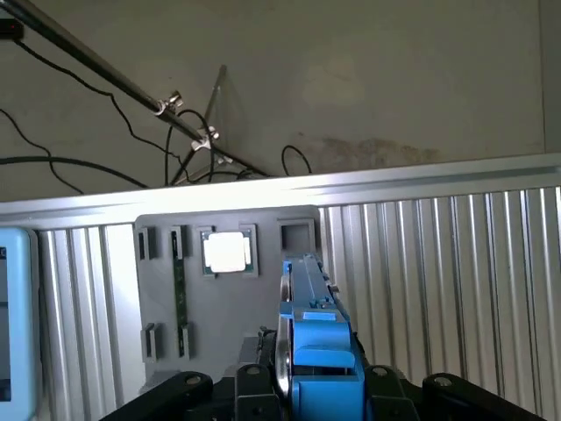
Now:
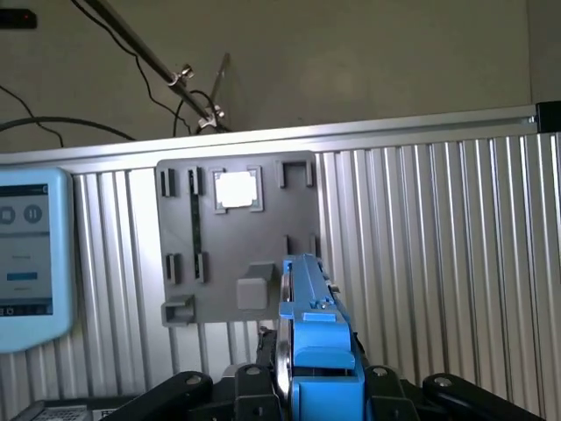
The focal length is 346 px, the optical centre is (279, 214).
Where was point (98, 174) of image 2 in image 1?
[68, 230]
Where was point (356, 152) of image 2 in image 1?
[366, 205]
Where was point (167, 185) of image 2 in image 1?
[147, 247]
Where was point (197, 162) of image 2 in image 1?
[182, 219]
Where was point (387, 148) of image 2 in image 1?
[402, 201]
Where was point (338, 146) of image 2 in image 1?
[346, 199]
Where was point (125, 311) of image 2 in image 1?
[100, 388]
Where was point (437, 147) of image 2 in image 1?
[460, 199]
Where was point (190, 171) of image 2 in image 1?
[173, 232]
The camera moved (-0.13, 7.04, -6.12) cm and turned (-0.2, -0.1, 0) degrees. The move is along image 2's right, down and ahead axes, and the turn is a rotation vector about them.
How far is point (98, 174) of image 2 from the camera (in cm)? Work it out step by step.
In image 1: (68, 230)
Lens distortion: small
With the camera's turn undone = (68, 230) rotated by (0.2, 0.1, 0) degrees = (69, 229)
Parallax in y = 229 - 174 = 55 px
Pixels from centre = 229 - 214 = 15 px
Depth = (focal length × move down - pixels from centre × move ahead) / parallax = (346 × 7.04 - 15 × (-6.12)) / 55 = (2435.84 - (-91.8)) / 55 = 2527.64 / 55 = 46.0 cm
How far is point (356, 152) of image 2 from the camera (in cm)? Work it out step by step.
In image 1: (366, 205)
Lens distortion: small
With the camera's turn undone = (366, 205) rotated by (0.2, 0.1, 0) degrees = (367, 204)
Parallax in y = 204 - 152 = 52 px
Pixels from centre = 204 - 214 = -10 px
Depth = (focal length × move down - pixels from centre × move ahead) / parallax = (346 × 7.04 - (-10) × (-6.12)) / 52 = (2435.84 - 61.2) / 52 = 2374.64 / 52 = 45.7 cm
